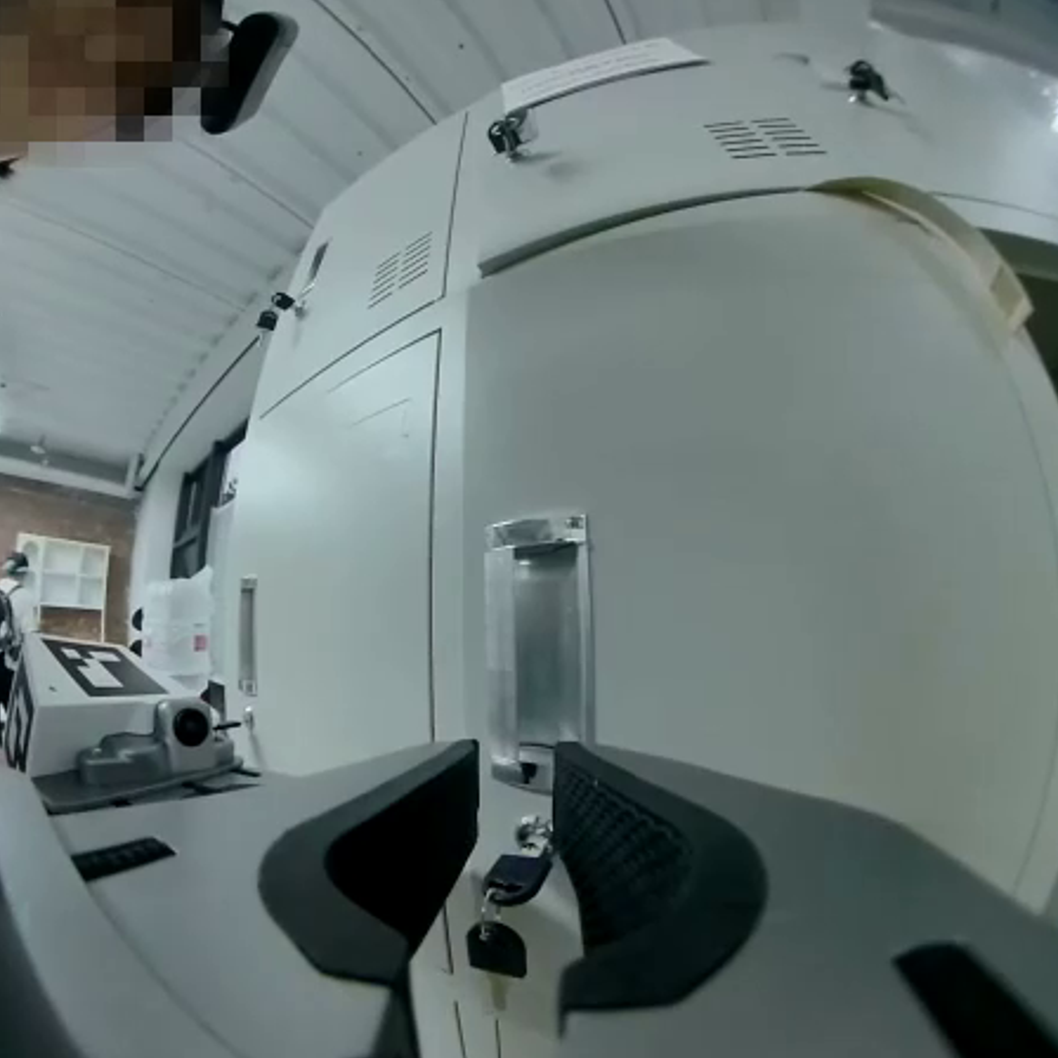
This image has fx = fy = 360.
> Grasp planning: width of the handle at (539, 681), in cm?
4.2 cm
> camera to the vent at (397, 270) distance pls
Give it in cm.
24.2 cm
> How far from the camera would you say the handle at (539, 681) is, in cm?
13.5 cm
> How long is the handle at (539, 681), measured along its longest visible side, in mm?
111 mm
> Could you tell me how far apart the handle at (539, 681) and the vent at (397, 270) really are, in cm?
32.8 cm
